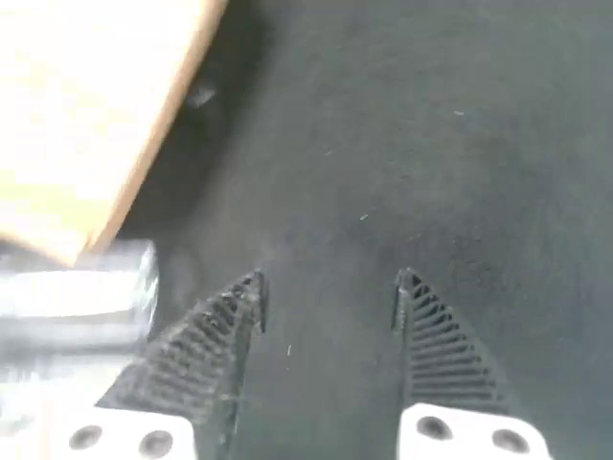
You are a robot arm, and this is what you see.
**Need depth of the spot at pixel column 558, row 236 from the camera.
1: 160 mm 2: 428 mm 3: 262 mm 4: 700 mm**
3

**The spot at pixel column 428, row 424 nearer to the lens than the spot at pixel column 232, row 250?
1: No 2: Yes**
2

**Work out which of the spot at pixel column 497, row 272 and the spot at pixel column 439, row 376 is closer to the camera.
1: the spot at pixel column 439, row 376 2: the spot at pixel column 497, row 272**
1

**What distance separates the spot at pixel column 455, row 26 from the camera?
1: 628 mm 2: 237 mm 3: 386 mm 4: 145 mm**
2

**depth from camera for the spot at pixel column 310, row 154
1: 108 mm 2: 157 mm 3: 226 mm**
3

